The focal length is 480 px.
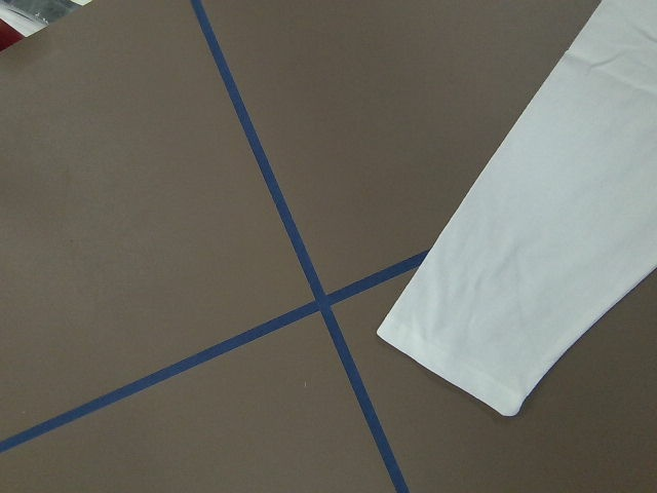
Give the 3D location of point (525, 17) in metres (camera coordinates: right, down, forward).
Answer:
(0.178, -0.211, 0.433)

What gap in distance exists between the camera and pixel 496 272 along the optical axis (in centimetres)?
40.7

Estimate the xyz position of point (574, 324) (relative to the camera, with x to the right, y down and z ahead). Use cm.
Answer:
(20.1, 6.1, 39.0)

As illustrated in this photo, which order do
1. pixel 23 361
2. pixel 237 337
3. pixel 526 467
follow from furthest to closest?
pixel 23 361 → pixel 237 337 → pixel 526 467

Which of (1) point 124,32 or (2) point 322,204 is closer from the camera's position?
(2) point 322,204

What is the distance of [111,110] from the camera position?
49.1cm

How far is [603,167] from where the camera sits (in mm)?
404

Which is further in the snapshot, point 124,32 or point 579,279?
point 124,32

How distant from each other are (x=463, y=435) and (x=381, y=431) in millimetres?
67

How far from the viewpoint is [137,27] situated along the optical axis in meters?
0.500

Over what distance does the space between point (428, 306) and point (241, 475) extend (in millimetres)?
220

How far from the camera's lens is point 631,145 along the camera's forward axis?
1.320ft

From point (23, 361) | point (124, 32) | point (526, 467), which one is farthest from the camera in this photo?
point (124, 32)

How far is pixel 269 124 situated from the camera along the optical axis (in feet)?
1.510

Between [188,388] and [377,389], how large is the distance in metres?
0.172

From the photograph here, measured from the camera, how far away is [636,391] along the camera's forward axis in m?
0.376

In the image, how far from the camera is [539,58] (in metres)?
0.426

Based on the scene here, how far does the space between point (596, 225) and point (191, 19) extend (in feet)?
1.426

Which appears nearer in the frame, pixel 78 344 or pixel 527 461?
pixel 527 461

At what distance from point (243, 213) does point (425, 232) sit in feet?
0.556

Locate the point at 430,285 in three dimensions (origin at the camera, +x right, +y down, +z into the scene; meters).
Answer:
(0.088, 0.031, 0.414)

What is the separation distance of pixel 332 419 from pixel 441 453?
0.311 ft

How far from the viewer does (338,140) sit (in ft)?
1.466
